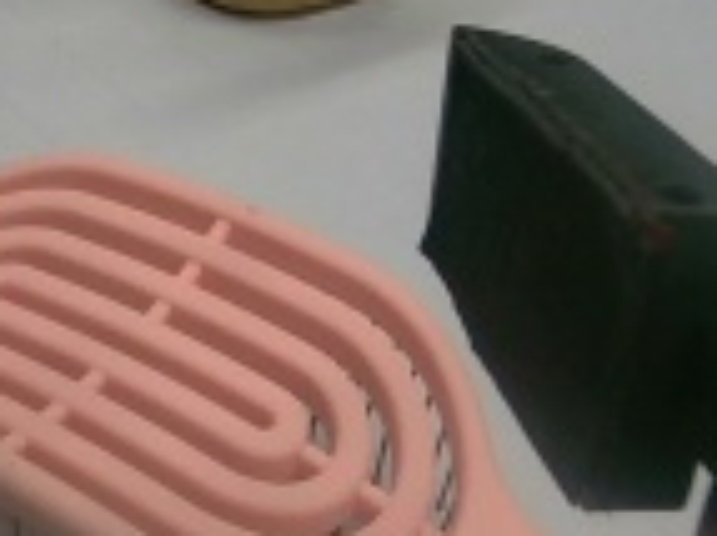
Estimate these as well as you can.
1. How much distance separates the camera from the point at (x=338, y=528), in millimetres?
~161mm.
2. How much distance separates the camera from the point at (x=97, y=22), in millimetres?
~316mm.
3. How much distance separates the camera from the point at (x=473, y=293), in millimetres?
~110mm.
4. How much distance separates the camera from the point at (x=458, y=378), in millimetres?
~178mm.
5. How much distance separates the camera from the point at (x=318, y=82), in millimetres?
~308mm.
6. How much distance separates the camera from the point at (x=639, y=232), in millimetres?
~84mm.
